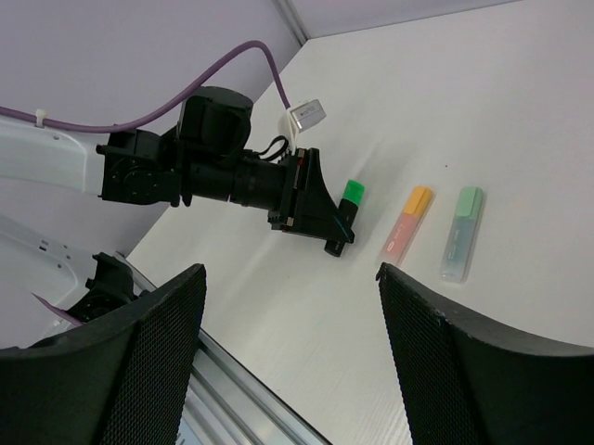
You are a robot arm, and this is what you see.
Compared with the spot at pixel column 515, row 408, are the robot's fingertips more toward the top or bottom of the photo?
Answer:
The robot's fingertips are closer to the top edge than the spot at pixel column 515, row 408.
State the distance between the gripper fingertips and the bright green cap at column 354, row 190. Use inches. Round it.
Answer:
The bright green cap at column 354, row 190 sits 14 inches from the gripper's fingertips.
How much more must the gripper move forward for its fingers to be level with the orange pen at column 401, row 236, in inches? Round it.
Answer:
Depth-wise, along the approach, the orange pen at column 401, row 236 lies in front of the fingers by 7 inches.
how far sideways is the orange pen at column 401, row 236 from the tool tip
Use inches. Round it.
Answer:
Centering the tool tip on the orange pen at column 401, row 236 calls for a sideways translation of 5 inches right.
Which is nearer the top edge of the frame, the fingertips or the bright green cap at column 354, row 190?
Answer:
The bright green cap at column 354, row 190 is closer to the top edge than the fingertips.
